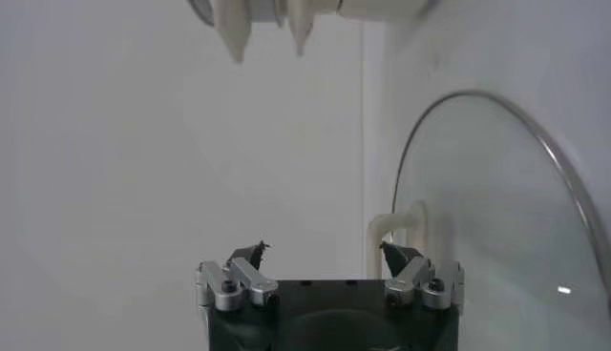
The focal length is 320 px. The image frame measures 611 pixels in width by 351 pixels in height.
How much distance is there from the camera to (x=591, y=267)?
0.139 metres

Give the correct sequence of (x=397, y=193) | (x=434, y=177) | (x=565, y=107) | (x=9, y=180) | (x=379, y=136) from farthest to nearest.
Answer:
(x=9, y=180) > (x=379, y=136) > (x=397, y=193) > (x=434, y=177) > (x=565, y=107)

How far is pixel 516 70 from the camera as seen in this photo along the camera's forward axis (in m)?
0.185

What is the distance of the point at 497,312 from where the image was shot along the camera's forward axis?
0.202m

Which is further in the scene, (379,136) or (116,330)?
(116,330)

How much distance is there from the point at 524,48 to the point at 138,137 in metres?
0.583

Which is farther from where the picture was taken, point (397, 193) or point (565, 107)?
point (397, 193)

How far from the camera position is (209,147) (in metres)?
0.577

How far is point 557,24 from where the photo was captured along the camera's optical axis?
157 mm

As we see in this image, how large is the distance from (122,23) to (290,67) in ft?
1.023

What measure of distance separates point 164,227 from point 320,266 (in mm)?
299

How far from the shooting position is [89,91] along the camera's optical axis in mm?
562

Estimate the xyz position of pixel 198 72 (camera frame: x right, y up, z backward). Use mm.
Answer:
(-199, 191, -571)

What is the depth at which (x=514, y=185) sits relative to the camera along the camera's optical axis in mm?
188

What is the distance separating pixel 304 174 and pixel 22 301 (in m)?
0.559

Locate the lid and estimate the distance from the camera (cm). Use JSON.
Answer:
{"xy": [496, 219], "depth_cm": 20.4}

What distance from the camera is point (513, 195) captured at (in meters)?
0.188

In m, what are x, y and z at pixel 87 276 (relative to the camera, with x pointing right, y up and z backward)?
(-0.404, -0.182, -0.571)
